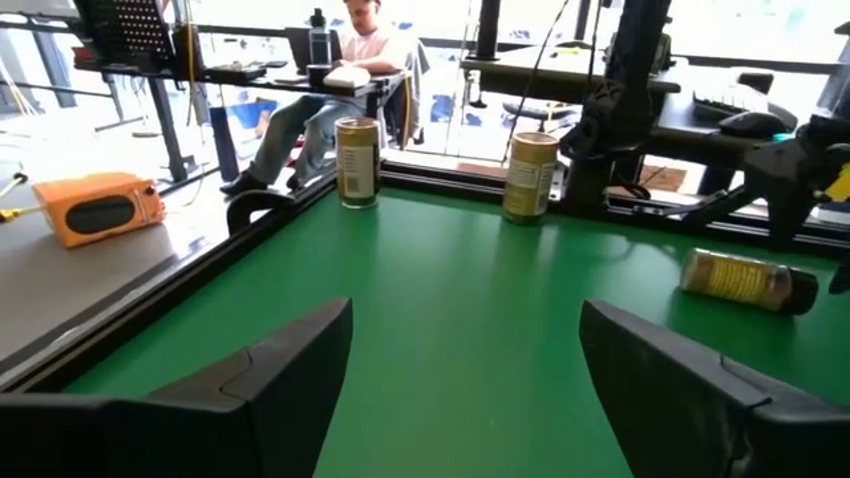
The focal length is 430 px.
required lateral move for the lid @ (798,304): right
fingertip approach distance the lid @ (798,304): 26 cm
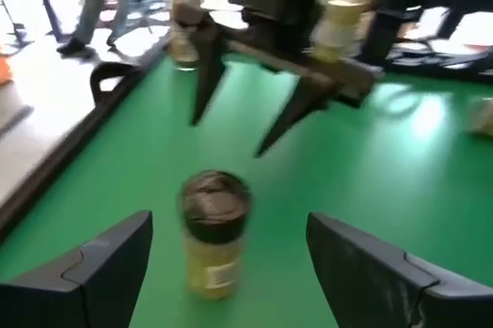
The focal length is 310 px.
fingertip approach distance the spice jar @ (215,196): 6 cm
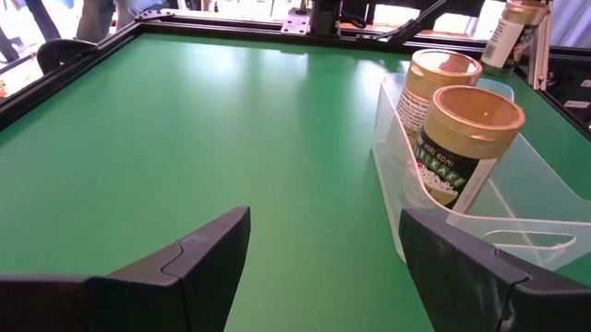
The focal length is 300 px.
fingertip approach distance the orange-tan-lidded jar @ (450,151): 8 cm
